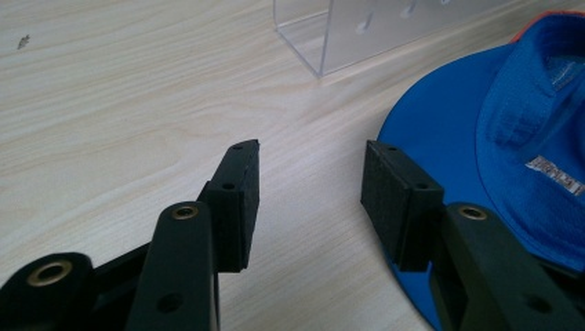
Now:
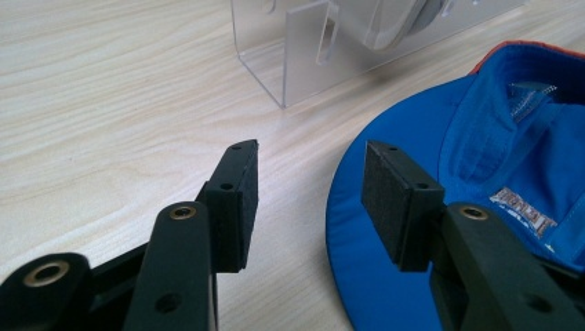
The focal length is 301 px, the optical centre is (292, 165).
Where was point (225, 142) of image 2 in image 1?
[267, 108]
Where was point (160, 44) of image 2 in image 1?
[201, 18]
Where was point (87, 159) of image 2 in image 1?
[141, 120]
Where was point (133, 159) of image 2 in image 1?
[183, 121]
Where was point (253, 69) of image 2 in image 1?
[291, 41]
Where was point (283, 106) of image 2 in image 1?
[322, 76]
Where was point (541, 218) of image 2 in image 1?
[576, 185]
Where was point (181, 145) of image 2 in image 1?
[227, 109]
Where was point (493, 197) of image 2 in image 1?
[527, 164]
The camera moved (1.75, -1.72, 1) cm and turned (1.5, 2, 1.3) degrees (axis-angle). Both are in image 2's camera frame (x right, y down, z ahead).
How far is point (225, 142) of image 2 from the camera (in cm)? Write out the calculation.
Same point in image 1: (267, 108)
Lens distortion: small
With the camera's turn undone = (267, 108) rotated by (-1.5, -2, -1.3) degrees = (255, 117)
Disparity in x = 255 - 225 = 30 px
Pixels from centre = 255 - 292 = -37 px
Depth = (focal length * move right - pixels from centre * move ahead) / disparity = (301 * 1.75 - (-37) * 1) / 30 = (526.75 - (-37)) / 30 = 563.75 / 30 = 18.8 cm
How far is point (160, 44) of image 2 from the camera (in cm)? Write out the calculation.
Same point in image 1: (201, 18)
Lens distortion: small
With the camera's turn undone = (201, 18) rotated by (-1.5, -2, -1.3) degrees = (187, 28)
Disparity in x = 187 - 160 = 27 px
Pixels from centre = 187 - 292 = -105 px
Depth = (focal length * move right - pixels from centre * move ahead) / disparity = (301 * 1.75 - (-105) * 1) / 27 = (526.75 - (-105)) / 27 = 631.75 / 27 = 23.4 cm
